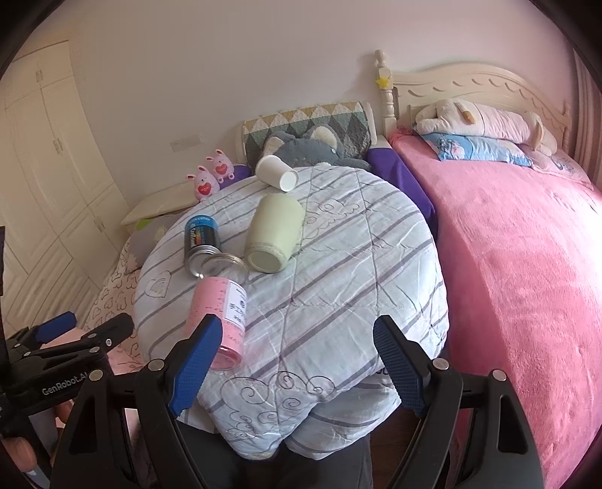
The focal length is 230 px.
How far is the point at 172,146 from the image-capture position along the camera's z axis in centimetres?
135.2

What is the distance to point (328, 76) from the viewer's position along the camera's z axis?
97.3 cm

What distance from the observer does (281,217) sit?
0.324 meters

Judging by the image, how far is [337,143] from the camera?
3.259 ft

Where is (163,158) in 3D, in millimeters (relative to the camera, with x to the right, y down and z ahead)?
(-1005, -745, 1423)

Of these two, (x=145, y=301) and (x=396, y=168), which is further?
(x=396, y=168)

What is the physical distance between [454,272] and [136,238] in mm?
1573

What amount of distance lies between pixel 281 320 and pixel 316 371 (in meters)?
0.076

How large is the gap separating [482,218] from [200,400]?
0.777 metres

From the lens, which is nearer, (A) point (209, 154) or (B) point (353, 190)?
(B) point (353, 190)

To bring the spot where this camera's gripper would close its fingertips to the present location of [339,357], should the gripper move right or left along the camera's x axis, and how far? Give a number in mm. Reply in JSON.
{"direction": "right", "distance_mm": 43}

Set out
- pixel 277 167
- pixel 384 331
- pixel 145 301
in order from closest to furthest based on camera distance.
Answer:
pixel 384 331
pixel 145 301
pixel 277 167

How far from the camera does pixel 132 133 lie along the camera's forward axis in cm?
125.6

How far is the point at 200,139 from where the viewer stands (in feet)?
4.306

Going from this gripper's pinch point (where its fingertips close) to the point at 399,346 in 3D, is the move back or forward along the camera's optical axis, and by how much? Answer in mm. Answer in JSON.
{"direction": "back", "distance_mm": 44}

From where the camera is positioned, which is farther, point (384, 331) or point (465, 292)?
point (465, 292)

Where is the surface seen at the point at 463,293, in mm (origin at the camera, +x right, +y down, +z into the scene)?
(416, 89, 467)

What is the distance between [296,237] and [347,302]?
0.125 metres

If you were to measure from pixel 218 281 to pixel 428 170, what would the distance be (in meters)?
0.872

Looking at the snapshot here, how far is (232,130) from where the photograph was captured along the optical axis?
49.64 inches

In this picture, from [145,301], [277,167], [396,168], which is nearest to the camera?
[145,301]

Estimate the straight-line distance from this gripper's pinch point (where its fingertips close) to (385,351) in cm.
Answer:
5.2

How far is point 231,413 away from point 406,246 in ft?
1.054

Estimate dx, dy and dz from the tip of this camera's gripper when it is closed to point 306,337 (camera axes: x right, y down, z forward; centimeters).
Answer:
(1.0, 5.0, 11.3)

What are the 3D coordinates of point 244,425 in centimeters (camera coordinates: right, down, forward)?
(-6.6, 21.0, 23.1)

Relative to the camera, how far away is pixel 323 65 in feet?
3.047

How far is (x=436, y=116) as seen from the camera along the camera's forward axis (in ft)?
2.918
